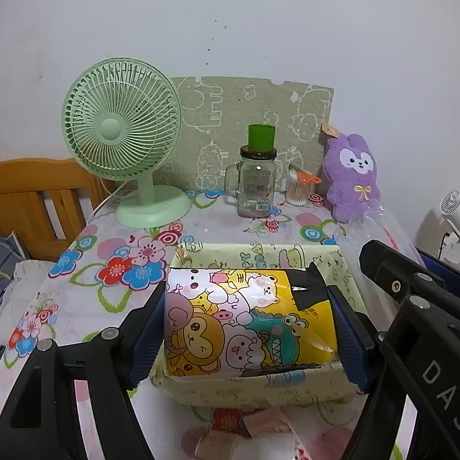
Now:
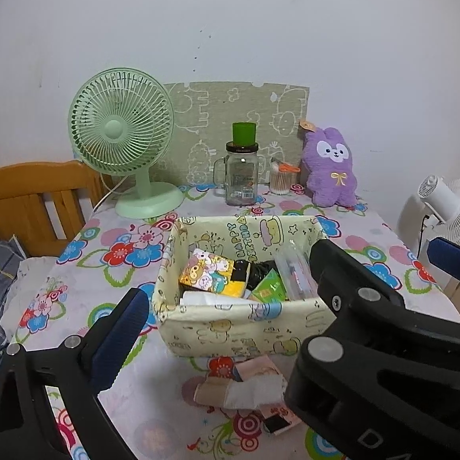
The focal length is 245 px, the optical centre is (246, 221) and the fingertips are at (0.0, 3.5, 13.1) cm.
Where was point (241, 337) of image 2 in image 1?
[252, 397]
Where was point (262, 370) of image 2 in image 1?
[272, 424]
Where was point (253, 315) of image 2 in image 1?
[269, 384]
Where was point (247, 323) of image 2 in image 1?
[261, 389]
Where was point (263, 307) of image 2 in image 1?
[282, 376]
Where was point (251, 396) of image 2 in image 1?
[259, 458]
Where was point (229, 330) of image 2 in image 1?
[239, 394]
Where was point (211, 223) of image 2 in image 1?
[221, 251]
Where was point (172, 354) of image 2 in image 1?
[172, 400]
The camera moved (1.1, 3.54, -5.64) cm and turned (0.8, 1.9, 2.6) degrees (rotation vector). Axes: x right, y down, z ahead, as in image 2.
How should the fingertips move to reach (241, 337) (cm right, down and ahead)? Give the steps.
In image 1: (252, 397)
Lens distortion: too large to triangulate
Depth: about 21.8 cm
Right of the camera: about -0.5 cm
Down from the camera: about 11.2 cm
From the fingertips = (right, down, depth) - fingertips = (-0.5, 11.2, 21.8) - (0.0, 3.5, 13.1) = (-0.5, 7.7, 8.7) cm
Between the fingers? no
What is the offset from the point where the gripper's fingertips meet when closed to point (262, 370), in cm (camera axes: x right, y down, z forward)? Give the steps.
In image 1: (272, 424)
Lens distortion: too large to triangulate
Depth: about 22.9 cm
Right of the camera: about 1.7 cm
Down from the camera: about 16.1 cm
From the fingertips = (right, down, depth) - fingertips = (1.7, 16.1, 22.9) - (0.0, 3.5, 13.1) = (1.7, 12.6, 9.8) cm
Between the fingers? no
